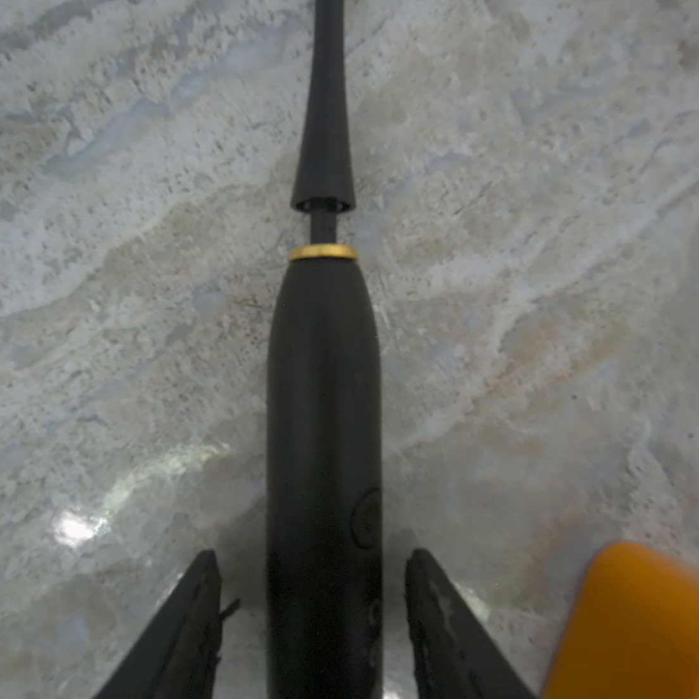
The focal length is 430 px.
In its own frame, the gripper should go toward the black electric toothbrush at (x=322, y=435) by 0.1cm to the right and 3.4cm up.
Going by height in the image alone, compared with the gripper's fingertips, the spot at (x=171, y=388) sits higher.
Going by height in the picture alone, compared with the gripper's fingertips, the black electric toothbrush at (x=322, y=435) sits higher.
